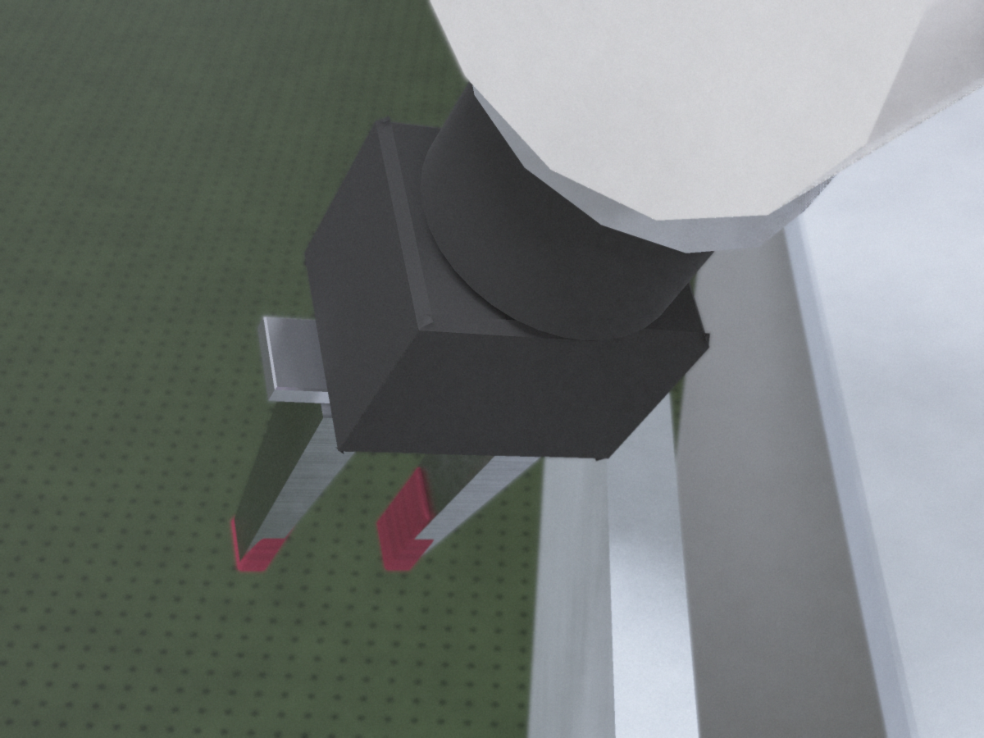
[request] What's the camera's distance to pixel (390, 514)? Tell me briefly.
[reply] Roughly 0.497 m.
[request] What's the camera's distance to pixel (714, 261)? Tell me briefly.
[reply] Roughly 1.177 m.
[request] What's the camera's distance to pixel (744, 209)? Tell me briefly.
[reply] Roughly 0.267 m.
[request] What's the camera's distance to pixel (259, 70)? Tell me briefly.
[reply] Roughly 2.768 m.
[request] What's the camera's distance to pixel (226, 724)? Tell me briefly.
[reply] Roughly 1.632 m.
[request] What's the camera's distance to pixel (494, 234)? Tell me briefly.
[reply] Roughly 0.345 m.
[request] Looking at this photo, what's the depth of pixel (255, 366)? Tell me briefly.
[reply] 2.106 m.
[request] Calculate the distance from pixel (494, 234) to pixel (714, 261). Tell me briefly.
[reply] My estimate is 0.846 m.
